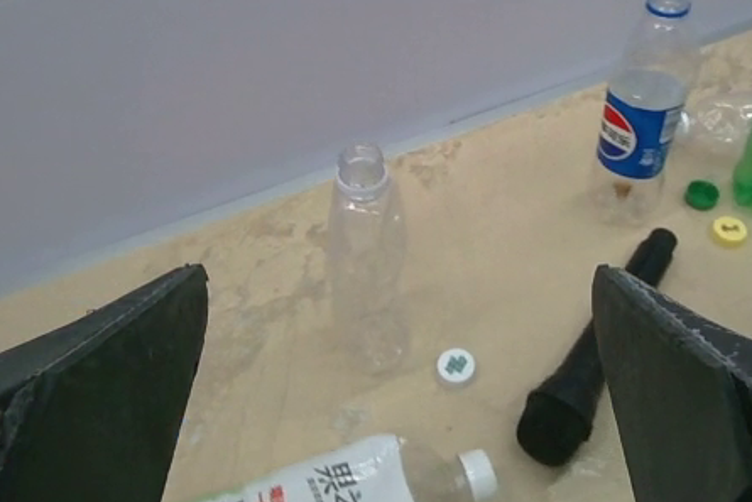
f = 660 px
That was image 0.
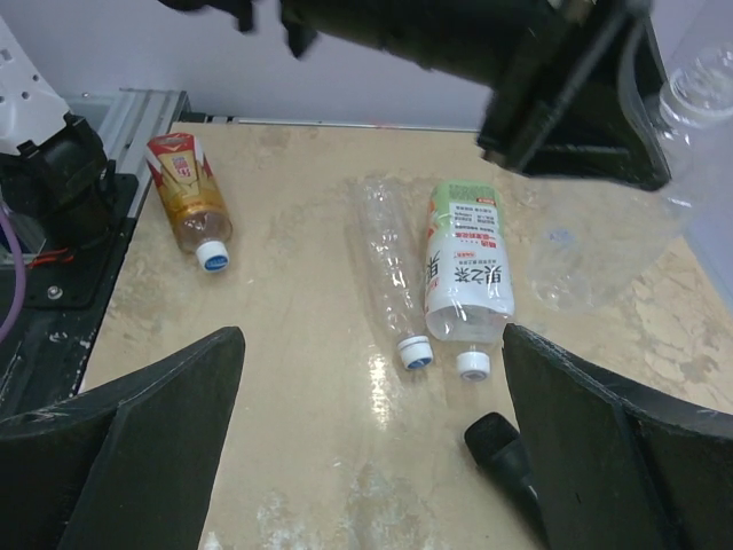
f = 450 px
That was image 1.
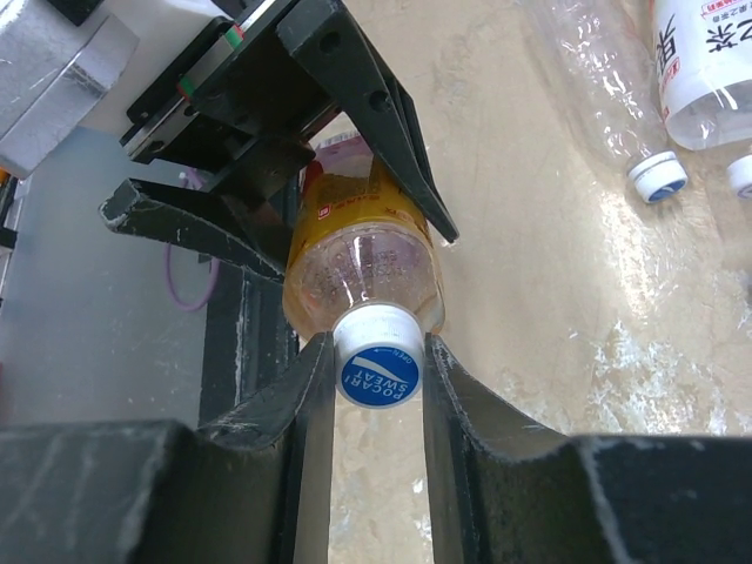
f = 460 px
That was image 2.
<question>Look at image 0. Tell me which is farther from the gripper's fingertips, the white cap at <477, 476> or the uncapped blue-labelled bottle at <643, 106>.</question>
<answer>the uncapped blue-labelled bottle</answer>
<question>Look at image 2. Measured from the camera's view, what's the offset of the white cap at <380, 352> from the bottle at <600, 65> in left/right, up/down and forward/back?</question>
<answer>left by 15.7 cm / down by 18.1 cm / back by 19.2 cm</answer>
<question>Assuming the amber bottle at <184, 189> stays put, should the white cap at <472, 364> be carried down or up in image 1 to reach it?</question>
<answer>up</answer>
